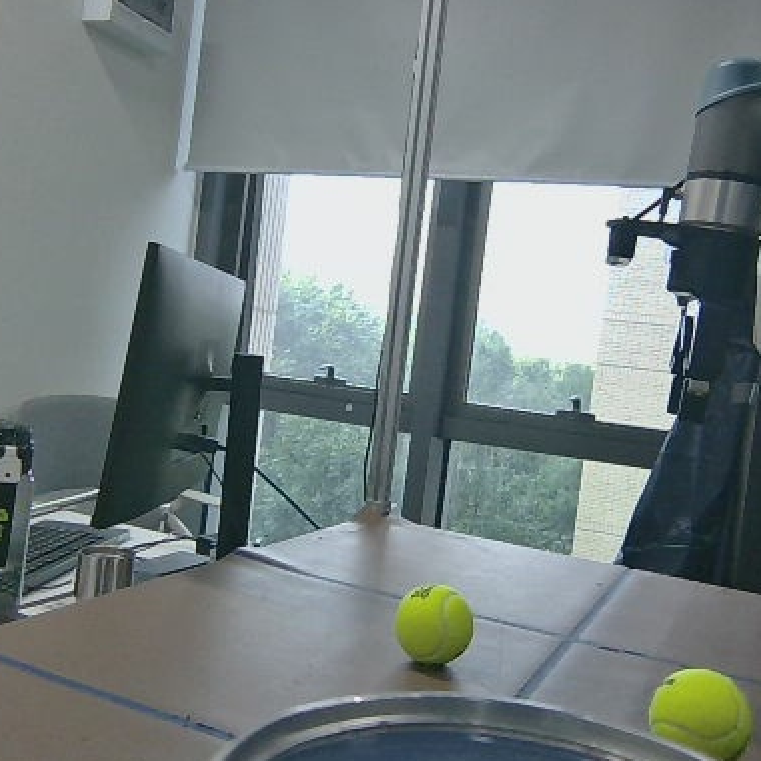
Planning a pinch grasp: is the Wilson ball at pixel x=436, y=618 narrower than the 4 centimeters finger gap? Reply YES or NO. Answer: NO
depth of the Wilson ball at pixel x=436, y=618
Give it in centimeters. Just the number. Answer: 76.4
